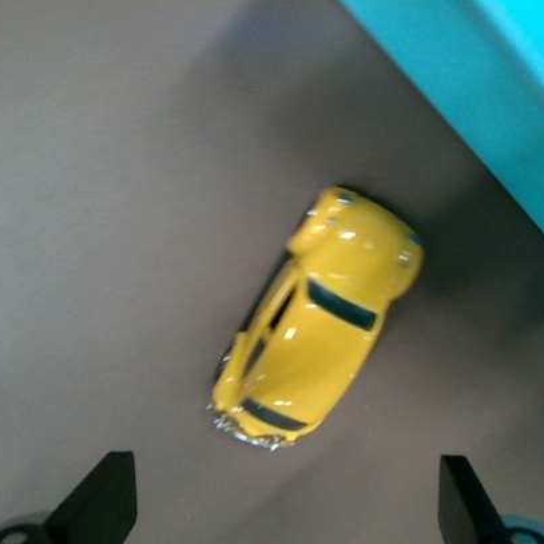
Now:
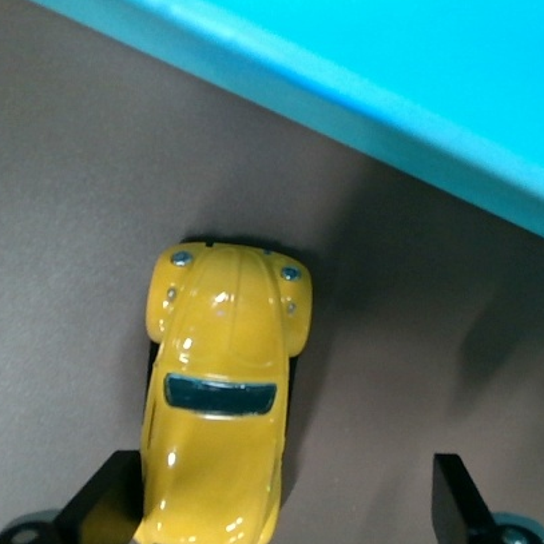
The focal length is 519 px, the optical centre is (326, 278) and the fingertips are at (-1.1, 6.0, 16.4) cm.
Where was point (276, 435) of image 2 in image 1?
[366, 348]
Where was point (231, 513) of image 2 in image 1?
[318, 391]
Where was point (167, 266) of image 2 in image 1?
[331, 200]
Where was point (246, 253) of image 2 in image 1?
[386, 212]
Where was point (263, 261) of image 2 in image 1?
[397, 222]
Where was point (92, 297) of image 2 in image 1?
[251, 205]
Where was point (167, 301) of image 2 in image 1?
[323, 225]
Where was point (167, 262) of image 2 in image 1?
[332, 197]
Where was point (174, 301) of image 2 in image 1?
[329, 227]
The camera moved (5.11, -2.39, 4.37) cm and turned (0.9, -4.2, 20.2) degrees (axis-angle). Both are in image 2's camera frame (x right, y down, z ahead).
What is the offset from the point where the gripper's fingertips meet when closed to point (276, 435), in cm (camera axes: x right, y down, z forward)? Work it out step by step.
Same point in image 1: (366, 348)
Lens distortion: small
Corrected for the turn = (366, 348) rotated by (-0.9, 4.2, -20.2) degrees = (427, 332)
Parallax in x = 427 - 276 = 151 px
Pixels from centre = 427 - 326 = 101 px
Depth = (focal length * move right - pixels from centre * move ahead) / parallax = (519 * 5.11 - 101 * 4.37) / 151 = (2652.09 - 441.37) / 151 = 2210.72 / 151 = 14.6 cm
Right of the camera = (x - centre x) * depth / focal length = (276 - 326) * 14.6 / 519 = -1.4 cm
Down from the camera = (y - centre y) * depth / focal length = (435 - 278) * 14.6 / 519 = 4.4 cm
Offset = (right, down, depth) - fingertips = (-1.4, 4.4, 14.6) - (-1.1, 6.0, 16.4) = (-0.3, -1.6, -1.8) cm
Between the fingers? maybe
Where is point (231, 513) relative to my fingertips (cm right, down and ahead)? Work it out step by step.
Same point in image 1: (318, 391)
Lens distortion: small
Corrected for the turn = (318, 391) rotated by (-0.9, 4.2, -20.2) degrees = (397, 389)
Parallax in x = 397 - 231 = 166 px
Pixels from centre = 397 - 326 = 71 px
Depth = (focal length * move right - pixels from centre * move ahead) / parallax = (519 * 5.11 - 71 * 4.37) / 166 = (2652.09 - 310.27) / 166 = 2341.82 / 166 = 14.1 cm
Right of the camera = (x - centre x) * depth / focal length = (231 - 326) * 14.1 / 519 = -2.6 cm
Down from the camera = (y - centre y) * depth / focal length = (513 - 278) * 14.1 / 519 = 6.4 cm
Offset = (right, down, depth) - fingertips = (-2.6, 6.4, 14.1) - (-1.1, 6.0, 16.4) = (-1.5, 0.4, -2.3) cm
Between the fingers? yes
